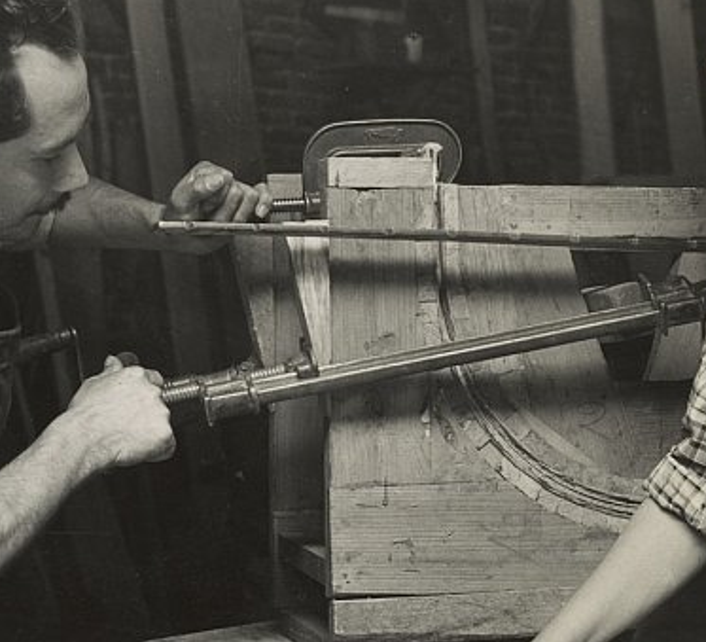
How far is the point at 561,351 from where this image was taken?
189cm

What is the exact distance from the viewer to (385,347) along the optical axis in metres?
1.86

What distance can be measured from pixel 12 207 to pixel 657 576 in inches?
36.8

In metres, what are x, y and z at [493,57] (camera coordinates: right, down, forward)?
(0.19, -0.36, 2.06)

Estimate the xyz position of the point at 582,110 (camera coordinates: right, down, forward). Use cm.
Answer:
(33, -30, 213)

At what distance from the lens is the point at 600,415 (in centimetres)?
188

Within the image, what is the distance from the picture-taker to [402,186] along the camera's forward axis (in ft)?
6.20

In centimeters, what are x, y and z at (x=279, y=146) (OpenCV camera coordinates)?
(-9, -23, 195)

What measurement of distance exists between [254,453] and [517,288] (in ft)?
1.36

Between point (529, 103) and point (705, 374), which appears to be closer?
point (705, 374)

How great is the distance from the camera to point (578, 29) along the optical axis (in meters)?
2.09

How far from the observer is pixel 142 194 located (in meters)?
1.97

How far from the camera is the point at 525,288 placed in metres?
1.90

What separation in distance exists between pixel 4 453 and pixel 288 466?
36 cm

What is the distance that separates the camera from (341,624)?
1.82 m

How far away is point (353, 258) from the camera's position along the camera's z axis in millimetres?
1885

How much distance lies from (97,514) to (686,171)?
2.91ft

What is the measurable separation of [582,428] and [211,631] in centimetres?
56

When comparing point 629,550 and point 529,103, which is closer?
point 629,550

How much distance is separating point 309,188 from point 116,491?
46 cm
